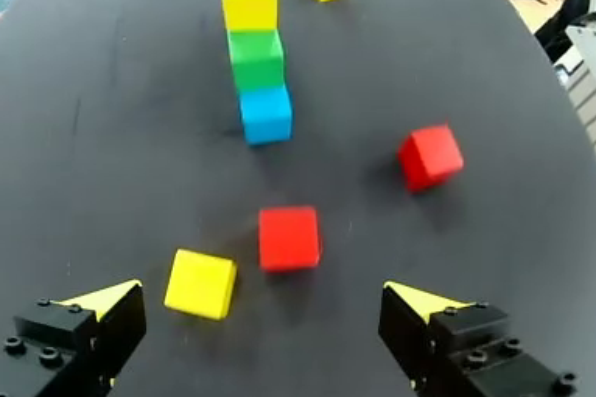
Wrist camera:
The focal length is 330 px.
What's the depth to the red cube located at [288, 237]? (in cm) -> approx. 16.8 centimetres
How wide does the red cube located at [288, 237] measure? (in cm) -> approx. 3.2 centimetres
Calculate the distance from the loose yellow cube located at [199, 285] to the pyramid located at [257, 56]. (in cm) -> approx. 12.8 centimetres
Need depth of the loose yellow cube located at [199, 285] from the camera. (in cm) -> approx. 15.9 centimetres
